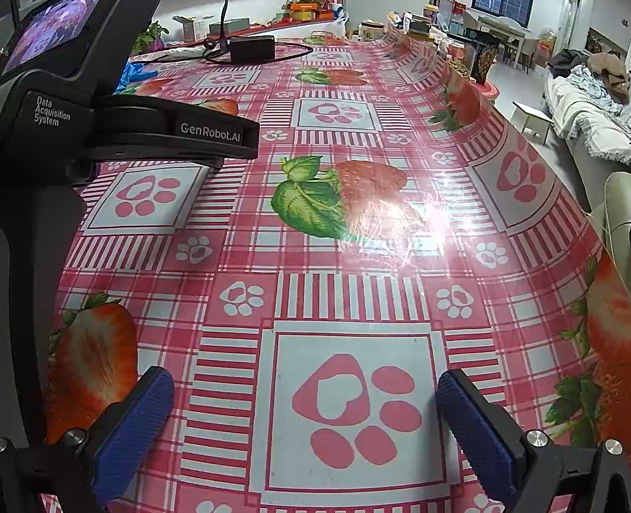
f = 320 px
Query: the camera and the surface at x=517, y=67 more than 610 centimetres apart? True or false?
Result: False.
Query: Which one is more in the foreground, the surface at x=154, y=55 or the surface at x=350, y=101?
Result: The surface at x=350, y=101.
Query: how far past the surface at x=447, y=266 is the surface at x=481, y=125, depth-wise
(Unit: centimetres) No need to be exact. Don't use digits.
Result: Six centimetres.
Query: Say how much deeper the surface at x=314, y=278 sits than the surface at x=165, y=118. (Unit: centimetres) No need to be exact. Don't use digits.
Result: Four centimetres.
